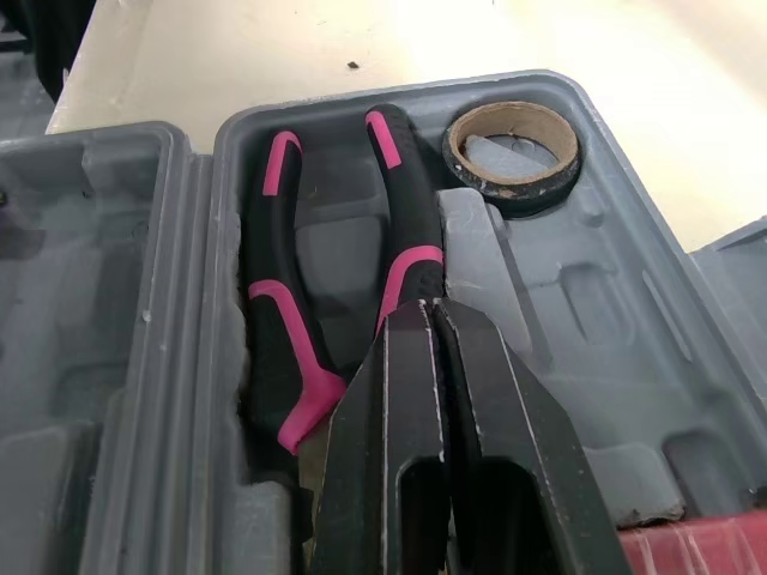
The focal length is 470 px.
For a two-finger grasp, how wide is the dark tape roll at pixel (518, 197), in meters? roughly 0.04 m
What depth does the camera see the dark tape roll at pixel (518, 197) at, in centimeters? roughly 13 cm
